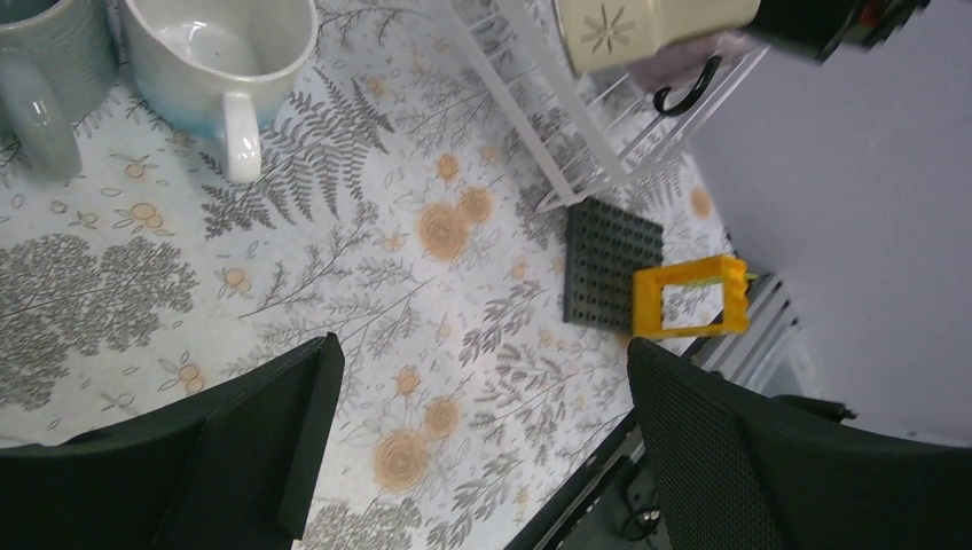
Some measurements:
Query: Swiping on a touchscreen showing this image from the grey mug at [59, 62] straight over to the white mug at [217, 50], would the swipe go left or right?
a. right
b. left
Result: a.
Query: To nudge the white mug at [217, 50] with the gripper, which way should the gripper head, left or right, from the camera's view?
a. right
b. left
Result: b.
Query: Would someone who claims the grey mug at [59, 62] lies left of the image centre be mistaken?
a. no
b. yes
Result: a.
